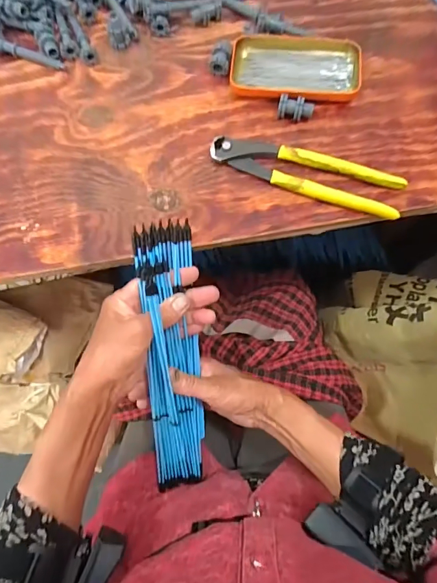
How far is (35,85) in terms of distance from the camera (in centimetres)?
48.8

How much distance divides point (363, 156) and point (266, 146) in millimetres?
108

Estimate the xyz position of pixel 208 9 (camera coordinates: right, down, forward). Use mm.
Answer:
(-12, -345, 486)

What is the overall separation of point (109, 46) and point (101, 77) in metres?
0.049

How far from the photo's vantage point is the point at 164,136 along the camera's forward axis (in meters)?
0.453

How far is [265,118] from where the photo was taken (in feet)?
1.488

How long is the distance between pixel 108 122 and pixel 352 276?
2.271 ft

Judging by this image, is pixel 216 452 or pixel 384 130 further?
pixel 216 452

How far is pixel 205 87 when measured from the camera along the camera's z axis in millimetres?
474

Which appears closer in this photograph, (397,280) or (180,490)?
(180,490)

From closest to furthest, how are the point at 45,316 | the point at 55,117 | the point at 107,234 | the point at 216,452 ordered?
the point at 107,234, the point at 55,117, the point at 216,452, the point at 45,316

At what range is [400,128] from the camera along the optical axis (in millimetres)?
447

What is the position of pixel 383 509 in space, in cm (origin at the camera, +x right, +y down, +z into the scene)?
(14.3, 18.9, 34.3)

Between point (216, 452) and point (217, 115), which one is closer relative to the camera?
point (217, 115)

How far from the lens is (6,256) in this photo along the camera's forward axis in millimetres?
415

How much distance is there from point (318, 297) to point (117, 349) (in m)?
0.750

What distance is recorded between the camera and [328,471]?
394mm

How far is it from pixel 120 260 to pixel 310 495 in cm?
33.5

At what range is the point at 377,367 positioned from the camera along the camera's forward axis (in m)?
0.853

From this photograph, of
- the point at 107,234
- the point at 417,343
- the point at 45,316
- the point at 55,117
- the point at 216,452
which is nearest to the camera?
the point at 107,234

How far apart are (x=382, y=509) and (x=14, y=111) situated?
57.5cm

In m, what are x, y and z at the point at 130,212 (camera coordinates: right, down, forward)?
(-0.095, -0.085, 0.427)

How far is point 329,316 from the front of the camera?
2.812ft
